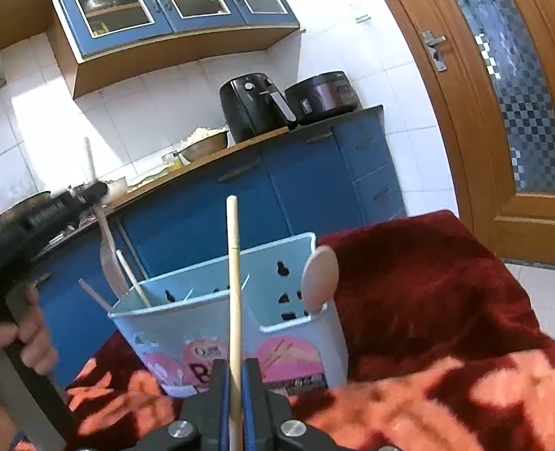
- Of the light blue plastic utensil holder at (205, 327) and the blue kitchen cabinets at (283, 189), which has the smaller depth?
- The light blue plastic utensil holder.
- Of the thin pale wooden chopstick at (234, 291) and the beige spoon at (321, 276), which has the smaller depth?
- The thin pale wooden chopstick.
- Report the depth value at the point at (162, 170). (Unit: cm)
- Approximately 115.3 centimeters.
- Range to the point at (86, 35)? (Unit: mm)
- Approximately 794 millimeters.
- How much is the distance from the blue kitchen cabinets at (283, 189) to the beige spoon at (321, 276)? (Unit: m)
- Approximately 0.854 meters.
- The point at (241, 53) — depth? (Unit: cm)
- Approximately 154.4 centimeters.
